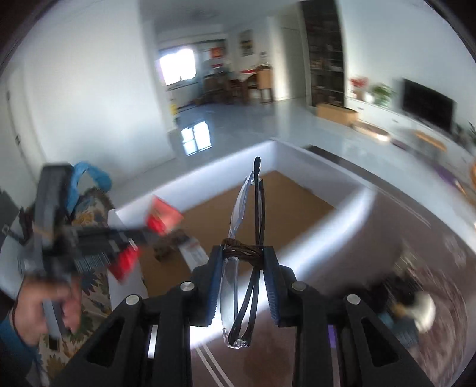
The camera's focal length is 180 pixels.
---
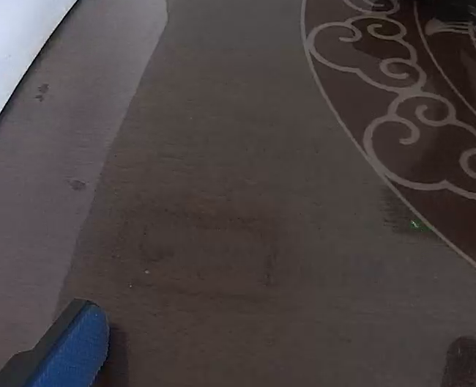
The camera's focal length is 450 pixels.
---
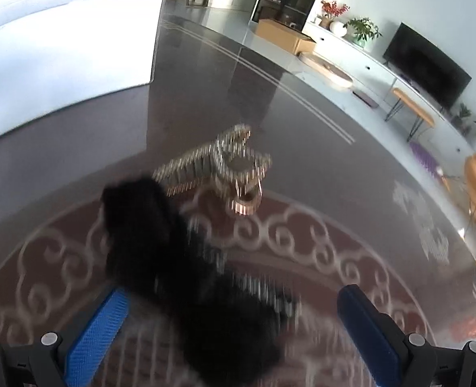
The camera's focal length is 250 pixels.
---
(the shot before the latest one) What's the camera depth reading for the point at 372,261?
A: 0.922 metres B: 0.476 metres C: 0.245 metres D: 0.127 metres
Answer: D
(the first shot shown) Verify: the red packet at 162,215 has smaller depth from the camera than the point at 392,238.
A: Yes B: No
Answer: A
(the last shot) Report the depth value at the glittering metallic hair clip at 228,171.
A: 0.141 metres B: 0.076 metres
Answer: A
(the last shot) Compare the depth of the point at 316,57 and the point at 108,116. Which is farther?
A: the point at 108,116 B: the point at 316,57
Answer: B
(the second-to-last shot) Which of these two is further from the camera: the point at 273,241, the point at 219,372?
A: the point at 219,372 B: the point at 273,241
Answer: B
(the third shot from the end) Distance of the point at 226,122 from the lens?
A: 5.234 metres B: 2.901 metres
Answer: B
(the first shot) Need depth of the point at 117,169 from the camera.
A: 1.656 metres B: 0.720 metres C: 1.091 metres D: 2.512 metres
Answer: A
